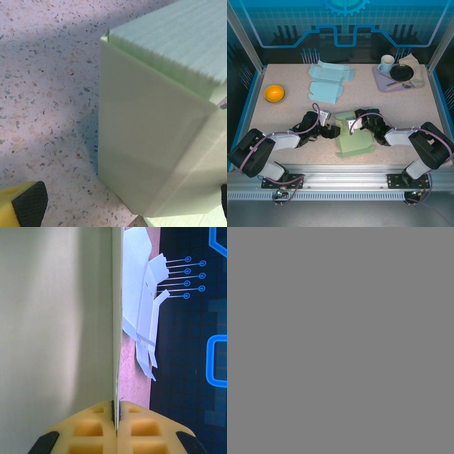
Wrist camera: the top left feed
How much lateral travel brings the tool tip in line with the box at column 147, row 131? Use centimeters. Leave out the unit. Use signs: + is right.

0.4

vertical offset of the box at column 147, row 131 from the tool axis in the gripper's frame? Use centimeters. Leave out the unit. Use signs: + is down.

-3.7

